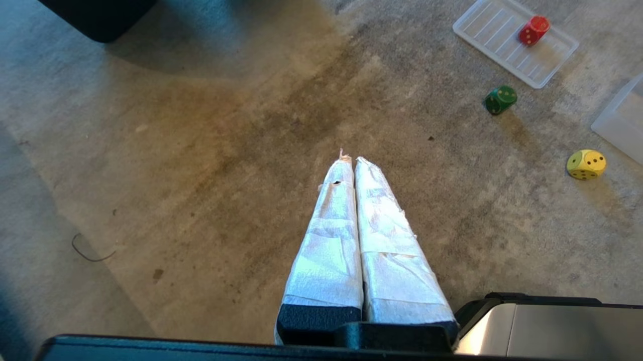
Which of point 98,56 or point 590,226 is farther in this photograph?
point 98,56

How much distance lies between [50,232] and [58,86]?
364 millimetres

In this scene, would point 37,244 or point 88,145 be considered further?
point 88,145

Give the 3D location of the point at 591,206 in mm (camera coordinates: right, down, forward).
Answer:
(592, 47, 706)

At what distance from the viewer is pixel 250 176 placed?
0.725 m

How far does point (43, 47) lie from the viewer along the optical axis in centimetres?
82.1

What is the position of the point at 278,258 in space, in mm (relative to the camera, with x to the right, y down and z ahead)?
(-90, 154, 675)

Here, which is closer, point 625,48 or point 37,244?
point 37,244

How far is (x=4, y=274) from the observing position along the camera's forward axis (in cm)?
66.8

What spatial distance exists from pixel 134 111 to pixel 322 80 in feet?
1.497

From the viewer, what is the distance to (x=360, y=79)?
2.608 ft

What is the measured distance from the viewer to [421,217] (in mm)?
699

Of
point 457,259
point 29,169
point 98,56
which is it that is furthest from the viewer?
point 98,56

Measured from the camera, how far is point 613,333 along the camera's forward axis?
16.10 inches

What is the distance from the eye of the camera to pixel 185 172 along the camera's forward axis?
2.391 ft

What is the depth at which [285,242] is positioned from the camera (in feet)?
2.247

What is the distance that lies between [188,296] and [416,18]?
34.13 inches

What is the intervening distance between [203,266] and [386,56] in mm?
657

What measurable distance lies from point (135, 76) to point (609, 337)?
1.026m

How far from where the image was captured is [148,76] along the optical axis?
797 mm

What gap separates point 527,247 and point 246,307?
0.600m

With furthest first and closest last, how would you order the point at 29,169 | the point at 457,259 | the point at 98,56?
1. the point at 98,56
2. the point at 29,169
3. the point at 457,259

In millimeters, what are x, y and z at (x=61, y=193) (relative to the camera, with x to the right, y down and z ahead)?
(-581, 18, 716)
